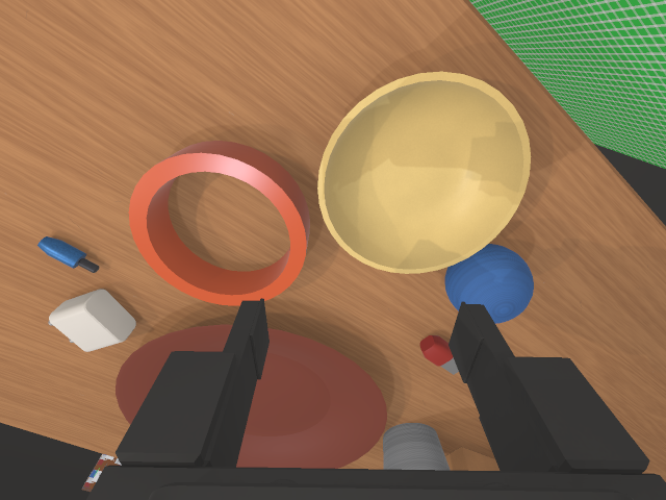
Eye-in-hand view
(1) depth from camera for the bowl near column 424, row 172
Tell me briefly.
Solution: The bowl near column 424, row 172 sits about 165mm away.
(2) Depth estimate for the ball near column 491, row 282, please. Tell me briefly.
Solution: Approximately 158mm.
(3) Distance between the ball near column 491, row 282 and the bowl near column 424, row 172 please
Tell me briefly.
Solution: Straight line: 67mm.
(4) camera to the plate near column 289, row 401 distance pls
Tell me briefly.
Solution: I'd say 279mm.
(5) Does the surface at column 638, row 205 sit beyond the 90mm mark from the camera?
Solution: Yes
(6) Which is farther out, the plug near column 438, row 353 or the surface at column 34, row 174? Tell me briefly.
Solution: The plug near column 438, row 353 is further away.
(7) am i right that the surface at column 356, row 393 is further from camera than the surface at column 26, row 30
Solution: Yes
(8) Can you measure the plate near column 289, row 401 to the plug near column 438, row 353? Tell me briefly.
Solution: About 141mm.
